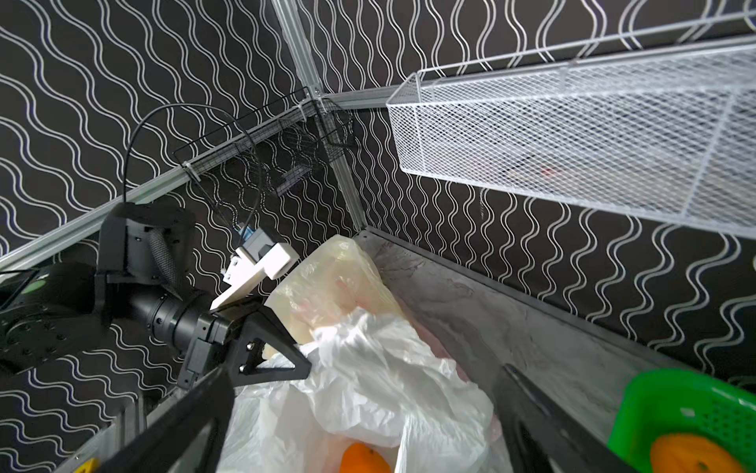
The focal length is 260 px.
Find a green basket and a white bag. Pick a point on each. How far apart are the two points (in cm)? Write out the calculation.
Green basket: pixel (673, 401), depth: about 32.1 cm
White bag: pixel (382, 395), depth: about 24.5 cm
Gap across the image: about 36.2 cm
Depth gap = 32.1 - 24.5 = 7.6 cm
Straight-line distance = sqrt(gap across the image^2 + depth gap^2) = sqrt(36.2^2 + 7.6^2) = 37.0 cm
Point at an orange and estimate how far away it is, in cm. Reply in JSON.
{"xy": [681, 452], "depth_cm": 29.6}
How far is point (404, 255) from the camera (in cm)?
75.1
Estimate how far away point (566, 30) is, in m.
0.322
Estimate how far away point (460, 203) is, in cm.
59.0
